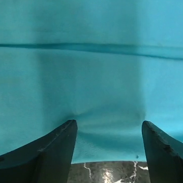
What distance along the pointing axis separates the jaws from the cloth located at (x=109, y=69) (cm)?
The cloth located at (x=109, y=69): 2.7 centimetres.
